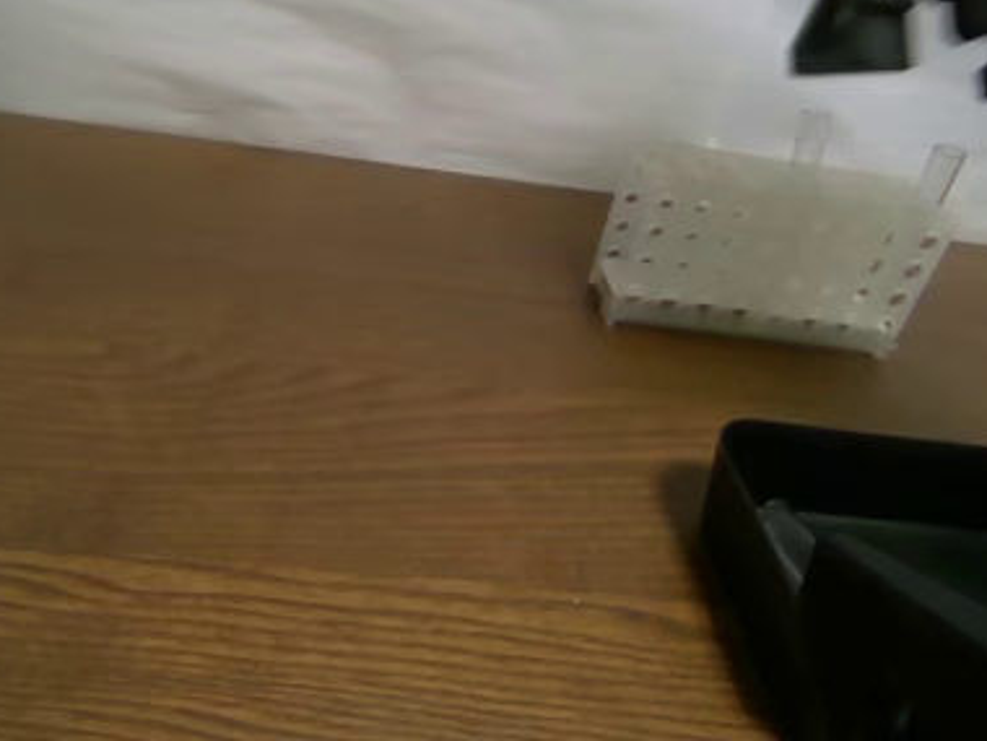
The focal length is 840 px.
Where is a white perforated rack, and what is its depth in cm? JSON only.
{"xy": [759, 248], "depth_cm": 46.8}
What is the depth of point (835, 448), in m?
0.35
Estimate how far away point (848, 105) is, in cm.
61.8
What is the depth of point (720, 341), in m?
0.49
